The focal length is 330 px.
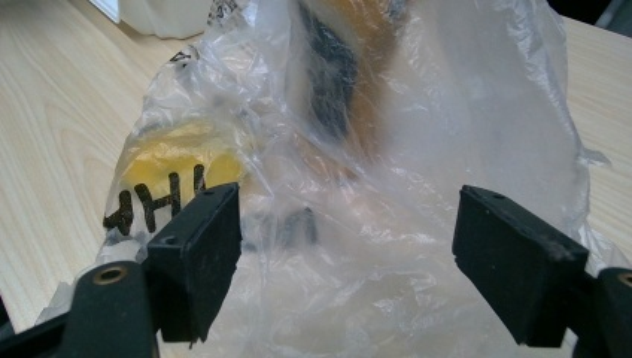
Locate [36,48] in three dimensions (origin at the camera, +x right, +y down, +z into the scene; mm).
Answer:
(-282, -132, 326)

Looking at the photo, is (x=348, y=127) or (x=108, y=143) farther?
(x=108, y=143)

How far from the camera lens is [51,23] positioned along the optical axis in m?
0.361

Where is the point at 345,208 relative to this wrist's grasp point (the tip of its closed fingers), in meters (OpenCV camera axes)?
(0.010, 0.012, 0.095)

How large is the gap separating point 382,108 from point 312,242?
0.290 feet

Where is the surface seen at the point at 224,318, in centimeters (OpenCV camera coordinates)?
(-4.6, 7.1, 16.3)

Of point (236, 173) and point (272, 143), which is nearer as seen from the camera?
point (236, 173)

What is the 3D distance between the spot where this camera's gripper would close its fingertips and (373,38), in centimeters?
9.1

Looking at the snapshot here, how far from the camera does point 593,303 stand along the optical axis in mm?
61

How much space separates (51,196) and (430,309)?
9.55 inches

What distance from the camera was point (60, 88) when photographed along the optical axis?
0.284 meters

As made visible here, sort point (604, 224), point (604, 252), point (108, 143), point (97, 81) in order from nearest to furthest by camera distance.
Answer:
point (604, 252) < point (604, 224) < point (108, 143) < point (97, 81)

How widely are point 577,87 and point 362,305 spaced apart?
1.026 ft

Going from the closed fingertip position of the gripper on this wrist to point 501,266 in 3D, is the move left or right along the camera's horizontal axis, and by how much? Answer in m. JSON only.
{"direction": "right", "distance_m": 0.037}

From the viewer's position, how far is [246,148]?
223mm

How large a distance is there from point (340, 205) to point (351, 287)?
0.177 ft

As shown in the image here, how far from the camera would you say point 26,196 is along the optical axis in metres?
0.210

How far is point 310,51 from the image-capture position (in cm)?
18.1

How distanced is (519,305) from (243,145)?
0.185m

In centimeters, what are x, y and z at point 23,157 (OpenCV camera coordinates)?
(-21.1, -1.5, 23.2)

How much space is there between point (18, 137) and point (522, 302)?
32.7cm

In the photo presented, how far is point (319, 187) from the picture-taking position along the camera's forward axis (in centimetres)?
21.8

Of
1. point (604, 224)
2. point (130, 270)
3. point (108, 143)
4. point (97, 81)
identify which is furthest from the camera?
point (97, 81)

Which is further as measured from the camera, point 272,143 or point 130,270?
point 272,143

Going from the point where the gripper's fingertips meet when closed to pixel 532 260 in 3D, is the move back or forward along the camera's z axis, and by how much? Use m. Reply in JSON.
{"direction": "back", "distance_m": 0.044}

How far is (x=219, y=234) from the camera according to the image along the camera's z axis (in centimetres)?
8.3

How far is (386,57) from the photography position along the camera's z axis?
0.168 meters
